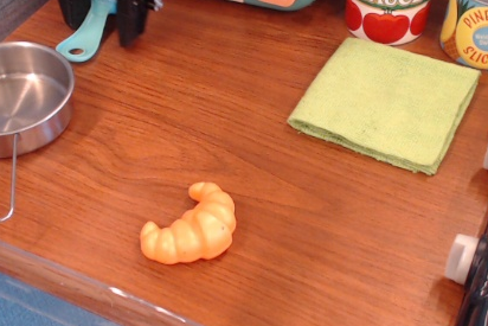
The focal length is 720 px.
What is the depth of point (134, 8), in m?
0.538
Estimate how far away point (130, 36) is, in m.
0.558
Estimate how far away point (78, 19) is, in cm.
58.7
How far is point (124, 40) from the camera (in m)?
0.563
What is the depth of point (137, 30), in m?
0.573
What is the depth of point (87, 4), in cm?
59.0
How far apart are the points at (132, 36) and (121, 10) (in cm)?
2.3
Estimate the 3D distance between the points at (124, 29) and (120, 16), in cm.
1.1
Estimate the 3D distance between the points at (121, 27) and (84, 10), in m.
0.054
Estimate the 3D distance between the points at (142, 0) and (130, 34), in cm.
3.0
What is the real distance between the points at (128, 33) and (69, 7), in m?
0.056
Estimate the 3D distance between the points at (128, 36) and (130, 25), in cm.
1.1
